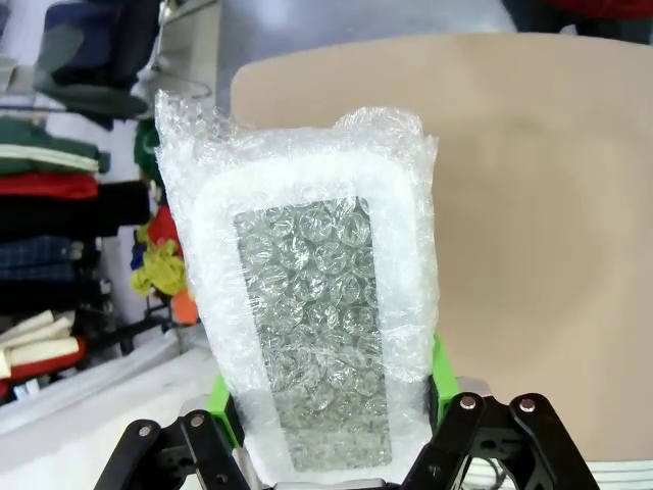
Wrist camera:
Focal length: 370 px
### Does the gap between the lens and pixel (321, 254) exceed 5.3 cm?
Yes

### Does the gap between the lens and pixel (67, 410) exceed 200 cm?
No

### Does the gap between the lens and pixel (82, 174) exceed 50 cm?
Yes

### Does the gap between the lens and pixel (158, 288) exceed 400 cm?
No

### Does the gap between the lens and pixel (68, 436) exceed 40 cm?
Yes

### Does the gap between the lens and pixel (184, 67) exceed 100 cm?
Yes

